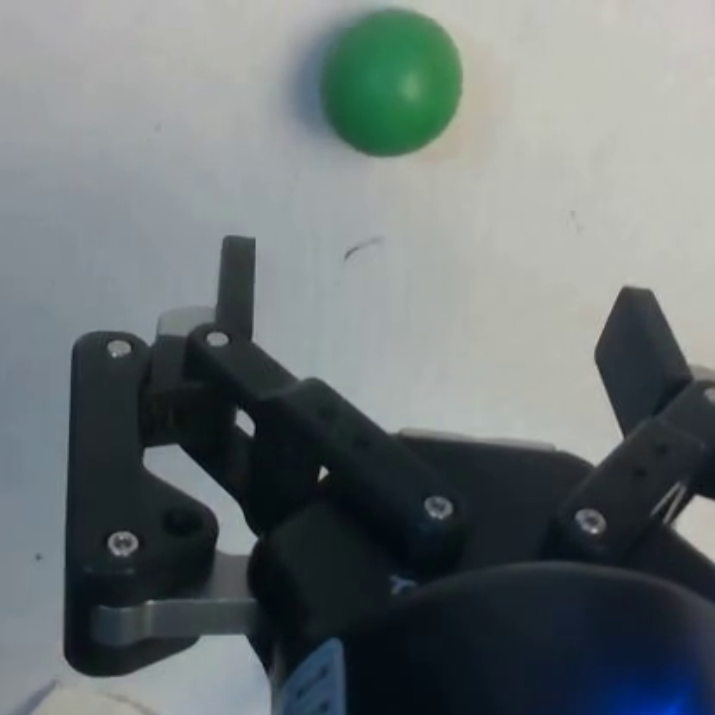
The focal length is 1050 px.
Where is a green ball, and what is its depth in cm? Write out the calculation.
Location: (391, 87)
Opposite edges: (322, 82), (460, 82)
Size in pixels = 460 − 322 = 138 px
Physical size ≈ 4.2 cm
Depth = focal length × physical size ÷ size in pixels = 1050 × 4.2 ÷ 138 = 32.0 cm
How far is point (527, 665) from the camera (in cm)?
11.0
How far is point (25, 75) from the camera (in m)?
0.35
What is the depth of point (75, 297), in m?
0.40
